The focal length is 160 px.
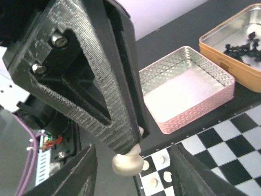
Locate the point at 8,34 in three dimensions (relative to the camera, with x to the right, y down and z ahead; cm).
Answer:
(-6.6, -3.5, 8.7)

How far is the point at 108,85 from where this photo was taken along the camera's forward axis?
75 mm

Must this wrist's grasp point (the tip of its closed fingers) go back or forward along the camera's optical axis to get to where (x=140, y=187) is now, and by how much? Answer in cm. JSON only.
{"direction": "forward", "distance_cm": 18.4}

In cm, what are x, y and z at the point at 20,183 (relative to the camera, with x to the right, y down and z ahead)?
(-27.2, 21.5, 39.8)

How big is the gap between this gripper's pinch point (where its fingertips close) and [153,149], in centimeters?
23.3

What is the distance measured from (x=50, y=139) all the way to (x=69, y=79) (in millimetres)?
400

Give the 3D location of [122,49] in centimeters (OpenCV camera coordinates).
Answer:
(-0.4, -2.9, 9.4)

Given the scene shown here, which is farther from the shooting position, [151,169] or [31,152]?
[31,152]

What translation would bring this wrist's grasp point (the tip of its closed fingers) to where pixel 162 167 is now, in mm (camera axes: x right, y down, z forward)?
(58, 91, 189)

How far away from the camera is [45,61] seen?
8.2cm

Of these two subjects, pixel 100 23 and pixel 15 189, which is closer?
pixel 100 23

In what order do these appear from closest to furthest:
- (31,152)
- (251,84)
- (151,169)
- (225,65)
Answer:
(151,169) → (251,84) → (225,65) → (31,152)

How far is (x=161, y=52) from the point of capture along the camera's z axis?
515mm

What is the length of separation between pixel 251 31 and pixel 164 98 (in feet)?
0.960

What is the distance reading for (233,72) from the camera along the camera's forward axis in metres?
0.342

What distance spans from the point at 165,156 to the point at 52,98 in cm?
25.8

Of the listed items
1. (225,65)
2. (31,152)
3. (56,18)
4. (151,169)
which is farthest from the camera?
(31,152)

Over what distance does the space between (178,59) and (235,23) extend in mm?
175

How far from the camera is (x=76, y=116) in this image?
0.087 m

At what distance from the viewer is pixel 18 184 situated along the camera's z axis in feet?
1.334

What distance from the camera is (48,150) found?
440mm

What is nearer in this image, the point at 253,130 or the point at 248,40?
the point at 253,130

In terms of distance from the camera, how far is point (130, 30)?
10.3 cm

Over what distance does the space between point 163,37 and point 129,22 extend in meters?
0.504

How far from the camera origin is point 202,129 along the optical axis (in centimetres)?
30.0

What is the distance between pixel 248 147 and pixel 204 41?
27.4cm

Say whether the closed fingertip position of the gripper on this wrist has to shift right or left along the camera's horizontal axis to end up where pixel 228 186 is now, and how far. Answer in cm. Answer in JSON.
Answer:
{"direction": "right", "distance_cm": 3.0}
